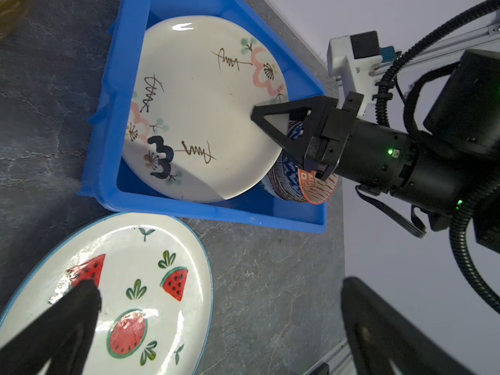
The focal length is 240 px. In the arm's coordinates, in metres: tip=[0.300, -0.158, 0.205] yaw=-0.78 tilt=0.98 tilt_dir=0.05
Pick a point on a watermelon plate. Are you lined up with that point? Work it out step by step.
Watermelon plate: pixel (126, 298)
Going straight down, the gripper lands at: (78, 248)
Offset right in the image ≈ 0.051 m
Offset up in the image ≈ -0.051 m
Image right, in the arm's axes = (cos(yaw), sin(yaw)) = (cos(-0.78), sin(-0.78)) = (0.711, -0.703)
Image up, in the arm's axes = (-sin(yaw), cos(yaw)) = (0.703, 0.711)
Move = offset right * image right + offset up * image up = 0.051 * (0.711, -0.703) + (-0.051) * (0.703, 0.711) = (0.000, -0.072) m
Goal = tip + move = (0.300, -0.158) + (0.000, -0.072) = (0.300, -0.230) m
Distance to move = sqrt(0.000^2 + (-0.072)^2) = 0.072 m
Lined up (within 0.02 m)? 0.072 >= 0.02, so no
